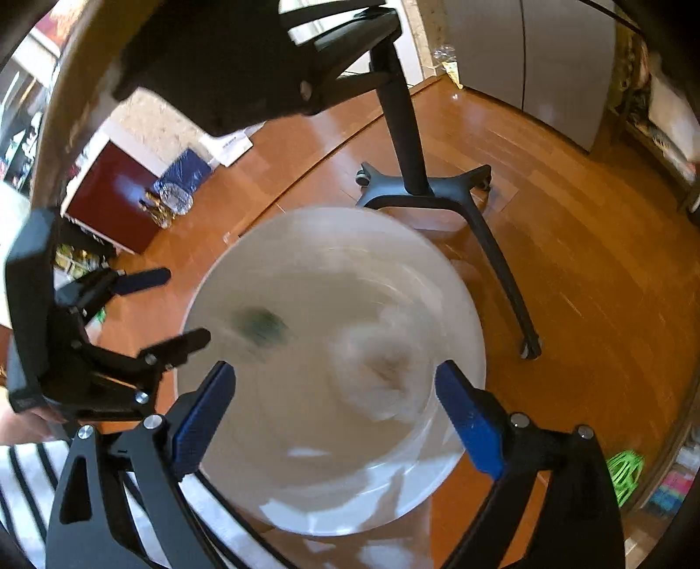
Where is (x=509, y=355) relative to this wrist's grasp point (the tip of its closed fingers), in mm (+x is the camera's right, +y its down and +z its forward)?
(433, 113, 445)

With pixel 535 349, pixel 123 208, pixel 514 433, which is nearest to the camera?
pixel 514 433

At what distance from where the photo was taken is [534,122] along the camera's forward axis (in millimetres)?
783

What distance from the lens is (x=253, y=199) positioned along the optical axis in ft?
3.892

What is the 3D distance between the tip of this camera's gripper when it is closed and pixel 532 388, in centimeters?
65.9

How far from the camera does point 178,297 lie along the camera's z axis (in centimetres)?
115.9

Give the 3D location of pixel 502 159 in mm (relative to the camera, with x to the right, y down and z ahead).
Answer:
(612, -509, 775)

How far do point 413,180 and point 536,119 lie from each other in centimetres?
94.0

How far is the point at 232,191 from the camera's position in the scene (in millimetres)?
1314

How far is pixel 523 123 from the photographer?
80.1cm

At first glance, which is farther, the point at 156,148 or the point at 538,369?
the point at 156,148

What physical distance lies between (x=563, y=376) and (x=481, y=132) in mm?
959

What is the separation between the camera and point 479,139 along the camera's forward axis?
0.844m

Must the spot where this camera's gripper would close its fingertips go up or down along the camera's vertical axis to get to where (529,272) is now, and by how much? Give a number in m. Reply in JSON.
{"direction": "up", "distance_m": 0.104}

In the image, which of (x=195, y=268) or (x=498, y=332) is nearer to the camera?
(x=498, y=332)

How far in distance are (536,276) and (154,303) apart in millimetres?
1666

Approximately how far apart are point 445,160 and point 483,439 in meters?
1.014

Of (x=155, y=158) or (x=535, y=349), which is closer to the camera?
(x=535, y=349)

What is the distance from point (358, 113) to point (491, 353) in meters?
1.304

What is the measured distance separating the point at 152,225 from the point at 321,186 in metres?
1.433

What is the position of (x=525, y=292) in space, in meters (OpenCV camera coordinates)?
(0.510, -0.010, 0.608)

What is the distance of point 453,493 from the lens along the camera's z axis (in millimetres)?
486

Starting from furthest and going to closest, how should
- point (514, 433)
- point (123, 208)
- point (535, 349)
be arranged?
point (123, 208), point (535, 349), point (514, 433)

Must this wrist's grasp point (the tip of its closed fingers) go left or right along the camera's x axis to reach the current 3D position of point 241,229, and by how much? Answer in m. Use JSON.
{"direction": "left", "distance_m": 0.436}

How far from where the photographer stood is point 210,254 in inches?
46.58

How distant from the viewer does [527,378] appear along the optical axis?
538 millimetres

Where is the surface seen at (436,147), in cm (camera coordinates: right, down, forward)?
(38.6, -57.9, 89.1)
